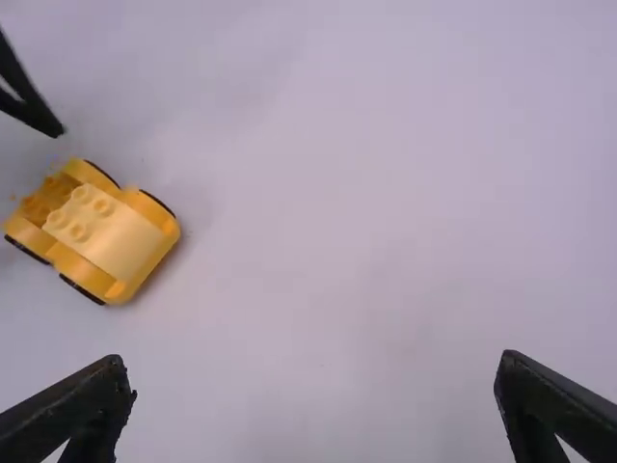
[request] The spot at pixel (188, 370) — depth? Report lengths in centimeters.
[reply] ~18.2 centimetres
[request] For my depth test, please say which of the spot at pixel (212, 345) and the spot at pixel (354, 101) is the farther object.
[reply] The spot at pixel (354, 101)
[request] How far away does the spot at pixel (580, 390) sit from the point where this was shot? Report lengths in centimeters.
[reply] ~7.1 centimetres
[request] Checking: how far is the spot at pixel (300, 54) from my camera right now? Report lengths in centimeters.
[reply] ~28.6 centimetres
[request] Guess how far the spot at pixel (599, 201) is from the lens. Report lengths in centimeters.
[reply] ~20.1 centimetres
[request] Would the spot at pixel (146, 87) be more than 20 centimetres from the camera in this shot? Yes or no?
[reply] Yes
